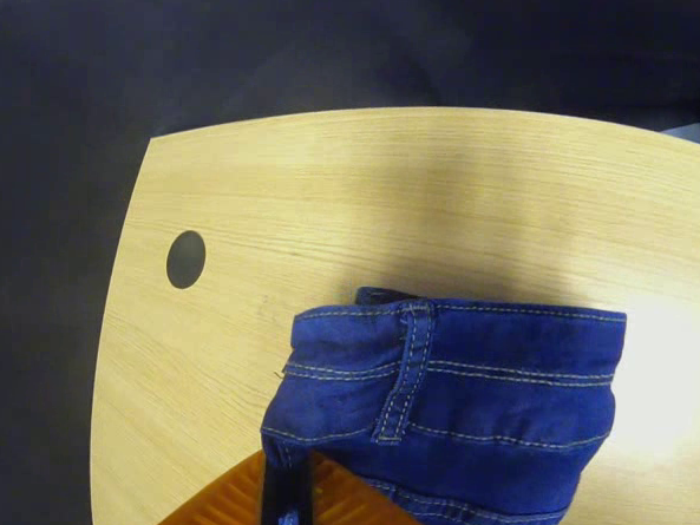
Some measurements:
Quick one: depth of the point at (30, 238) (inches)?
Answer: 12.1
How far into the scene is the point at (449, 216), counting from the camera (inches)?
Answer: 8.9
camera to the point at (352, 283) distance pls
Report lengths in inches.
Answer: 9.8
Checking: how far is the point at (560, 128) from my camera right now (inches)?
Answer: 7.9
